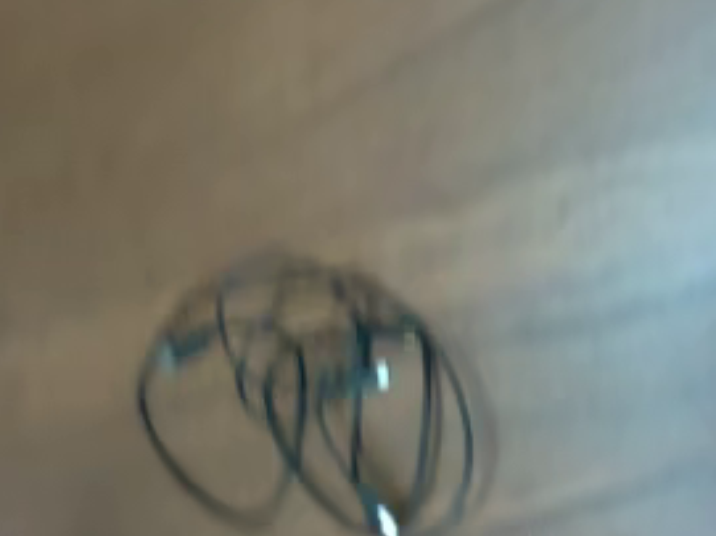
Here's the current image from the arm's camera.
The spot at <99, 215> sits 643mm from the camera.
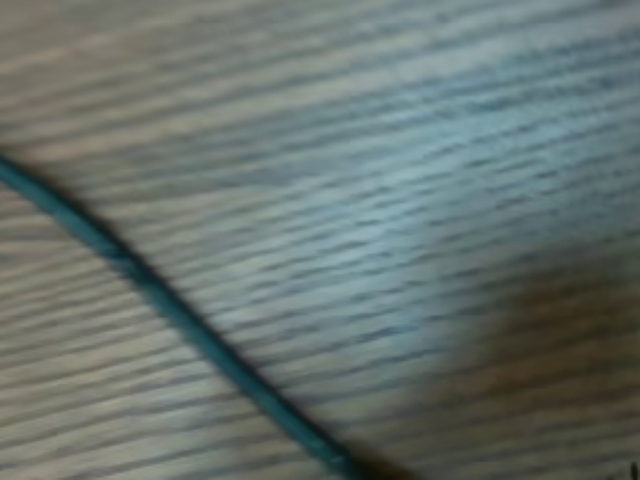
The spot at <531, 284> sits 138mm from the camera.
